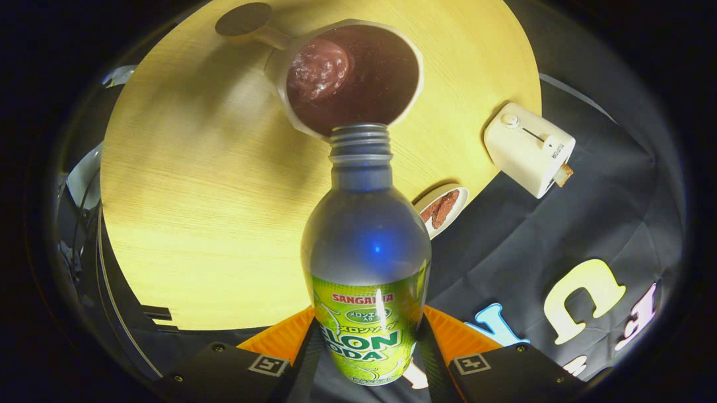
1. What's the camera depth reading for the surface at (227, 254) in mm? Reply in plain English.
The z-distance from the camera to the surface at (227, 254) is 320 millimeters.
2. Distance of the surface at (489, 89) from camera < 200 millimeters? True or false?
false
3. Which lies at a shorter distance from the camera: the surface at (275, 309) or the surface at (436, 64)? Reply in plain English.
Depth-wise, of the surface at (275, 309) and the surface at (436, 64), the nearer is the surface at (436, 64).
4. the depth at the surface at (518, 281) in mm? Reply in plain English.
From the lens, the surface at (518, 281) is about 493 millimeters away.
